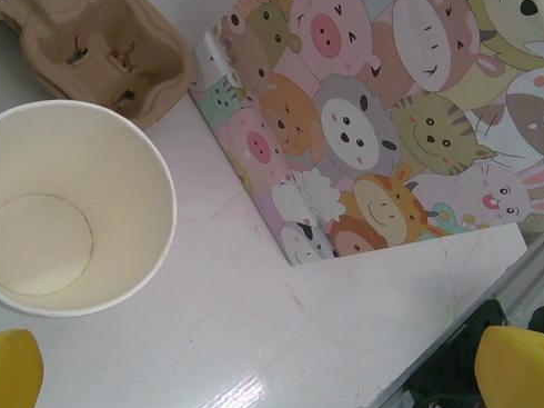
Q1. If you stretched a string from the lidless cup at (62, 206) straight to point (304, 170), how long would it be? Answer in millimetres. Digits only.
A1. 165

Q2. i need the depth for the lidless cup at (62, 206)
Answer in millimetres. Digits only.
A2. 263

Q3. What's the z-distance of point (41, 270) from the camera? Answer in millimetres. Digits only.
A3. 252

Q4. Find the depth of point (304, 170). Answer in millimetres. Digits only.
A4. 320

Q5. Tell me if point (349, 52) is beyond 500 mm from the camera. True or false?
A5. False.

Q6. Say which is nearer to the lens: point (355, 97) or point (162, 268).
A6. point (355, 97)

